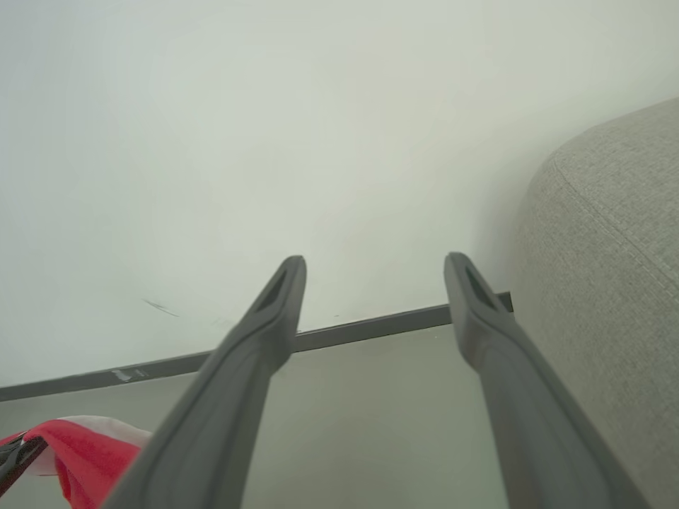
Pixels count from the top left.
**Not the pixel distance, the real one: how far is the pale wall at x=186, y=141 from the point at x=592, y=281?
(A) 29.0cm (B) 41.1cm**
(B) 41.1cm

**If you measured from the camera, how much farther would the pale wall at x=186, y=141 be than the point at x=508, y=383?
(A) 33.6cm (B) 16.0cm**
(A) 33.6cm

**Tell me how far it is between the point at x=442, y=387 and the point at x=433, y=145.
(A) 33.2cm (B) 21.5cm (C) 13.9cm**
(A) 33.2cm

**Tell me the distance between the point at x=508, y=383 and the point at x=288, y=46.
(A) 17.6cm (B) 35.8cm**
(B) 35.8cm

